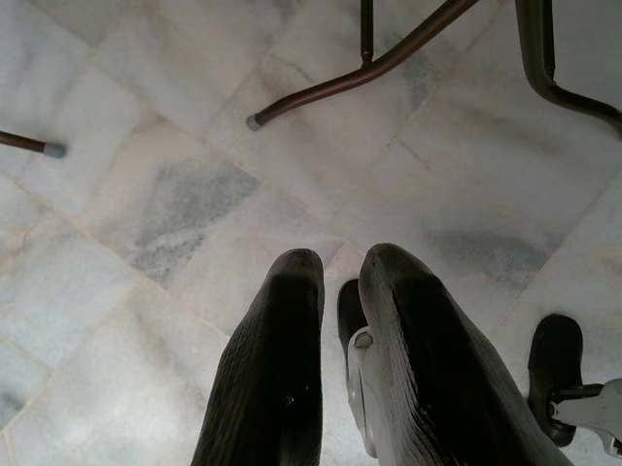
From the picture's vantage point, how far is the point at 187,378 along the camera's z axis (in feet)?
2.147

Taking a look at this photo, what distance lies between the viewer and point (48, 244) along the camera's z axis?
0.696 m

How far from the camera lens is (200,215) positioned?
0.675m

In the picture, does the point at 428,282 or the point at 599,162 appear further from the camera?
the point at 599,162

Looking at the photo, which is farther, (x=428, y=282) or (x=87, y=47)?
(x=87, y=47)

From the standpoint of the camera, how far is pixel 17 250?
0.699m

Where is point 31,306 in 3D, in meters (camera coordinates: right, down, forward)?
(-0.491, 0.125, 0.688)

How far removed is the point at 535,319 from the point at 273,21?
662mm

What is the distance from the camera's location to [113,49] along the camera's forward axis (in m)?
0.720

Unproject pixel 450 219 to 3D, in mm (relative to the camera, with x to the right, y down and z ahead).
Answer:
(220, -23, 646)

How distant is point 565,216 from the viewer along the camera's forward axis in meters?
0.638

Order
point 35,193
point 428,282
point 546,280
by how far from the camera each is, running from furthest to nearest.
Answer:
point 35,193 > point 546,280 > point 428,282

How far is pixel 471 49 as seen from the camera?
0.666 metres

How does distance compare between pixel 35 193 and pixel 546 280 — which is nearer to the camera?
pixel 546 280

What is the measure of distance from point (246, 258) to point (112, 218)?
0.248 m

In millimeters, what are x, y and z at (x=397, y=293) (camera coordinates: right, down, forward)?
(15, 11, 71)

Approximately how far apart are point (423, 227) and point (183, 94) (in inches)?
18.61

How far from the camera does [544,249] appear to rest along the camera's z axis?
63.4 centimetres

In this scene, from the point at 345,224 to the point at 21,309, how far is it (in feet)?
1.897

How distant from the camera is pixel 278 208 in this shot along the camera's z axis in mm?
665

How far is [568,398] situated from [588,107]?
404mm

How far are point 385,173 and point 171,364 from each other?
0.474m

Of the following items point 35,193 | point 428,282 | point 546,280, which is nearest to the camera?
point 428,282
